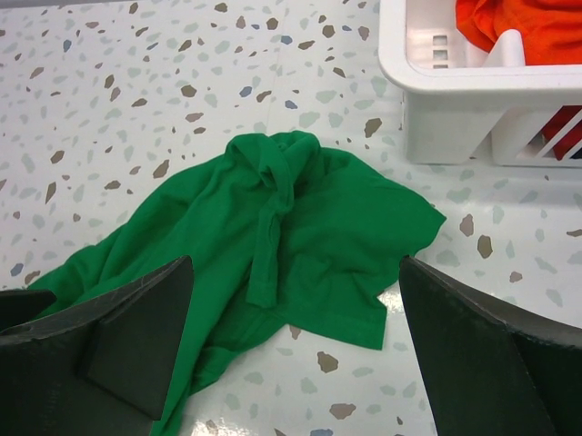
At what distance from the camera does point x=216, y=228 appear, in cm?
That's 31.7cm.
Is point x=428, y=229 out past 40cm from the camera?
no
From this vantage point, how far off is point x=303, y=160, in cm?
Somewhere near 29.2cm.
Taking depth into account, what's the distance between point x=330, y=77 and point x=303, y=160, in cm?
Looks like 14.8cm.
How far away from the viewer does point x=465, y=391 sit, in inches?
Around 3.6in.
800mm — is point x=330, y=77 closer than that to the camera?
yes
